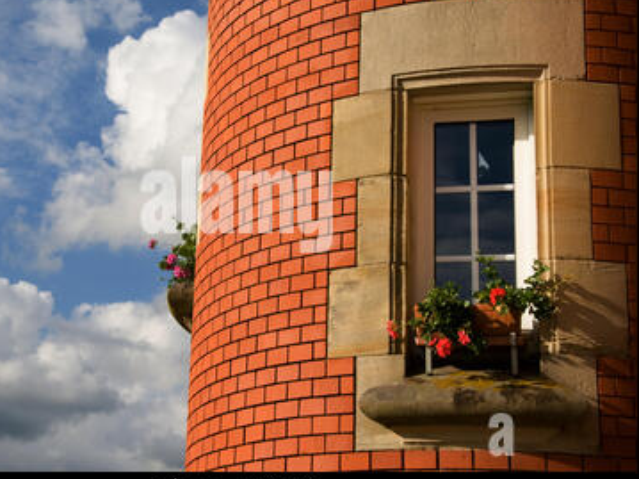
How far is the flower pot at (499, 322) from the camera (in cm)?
650.8
